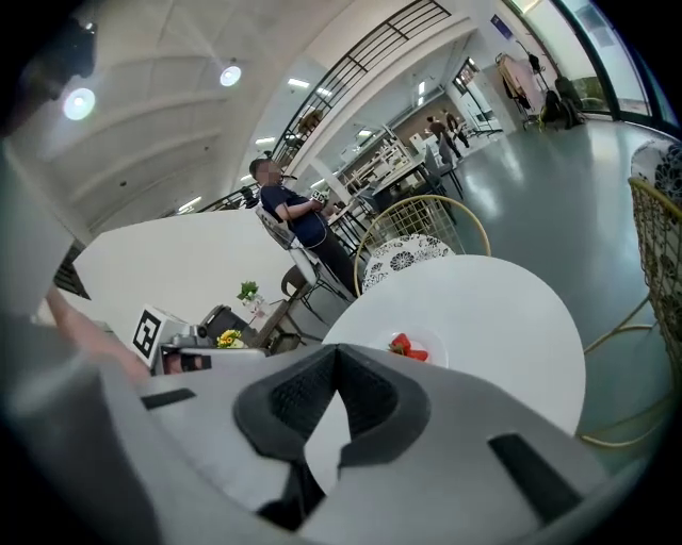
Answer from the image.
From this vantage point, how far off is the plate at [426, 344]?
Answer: Roughly 23.5cm.
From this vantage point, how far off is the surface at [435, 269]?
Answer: Roughly 33.7cm.
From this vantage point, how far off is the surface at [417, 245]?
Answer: Roughly 63.1cm.
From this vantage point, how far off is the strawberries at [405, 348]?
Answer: Roughly 24.1cm.
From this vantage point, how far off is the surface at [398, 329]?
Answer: Roughly 29.9cm.
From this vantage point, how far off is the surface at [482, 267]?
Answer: Roughly 24.8cm.
